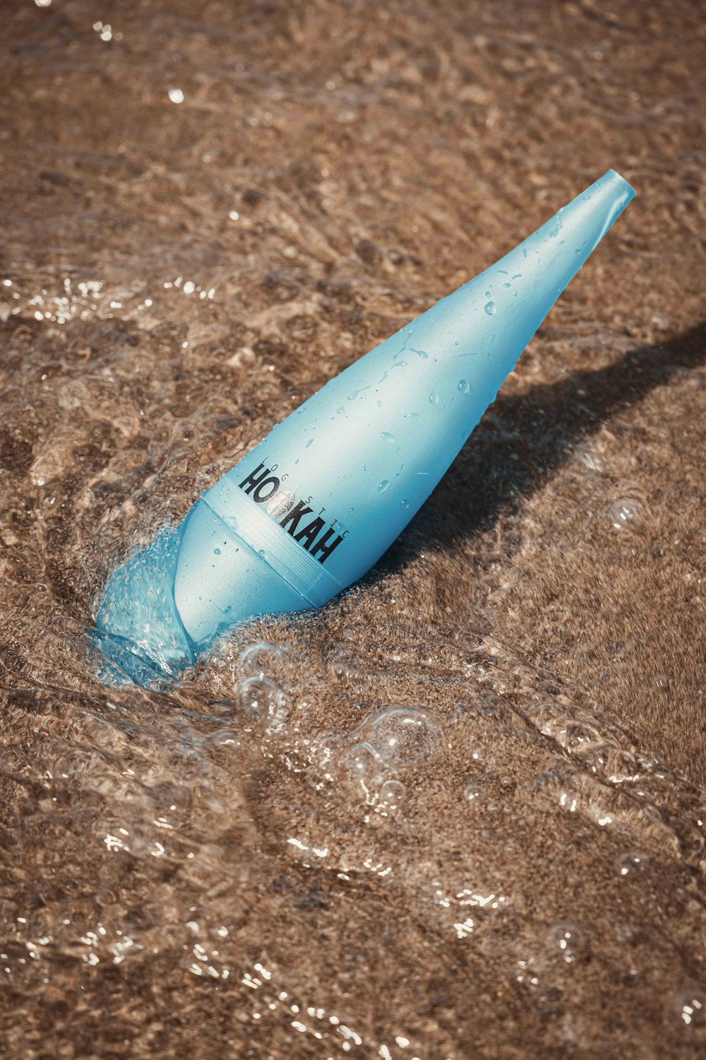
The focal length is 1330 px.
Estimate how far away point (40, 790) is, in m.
0.235
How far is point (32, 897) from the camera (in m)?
0.224
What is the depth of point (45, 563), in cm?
26.8
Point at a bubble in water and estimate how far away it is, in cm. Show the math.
Location: (403, 737)
Edges: (364, 731), (440, 743)
Span in pixels = sqrt((440 - 364)**2 + (743 - 731)**2) = 77 px
Actual span ~ 1.4 cm
Depth = focal length * actual span / span in pixels = 1330 * 1.4 / 77 = 24.2 cm
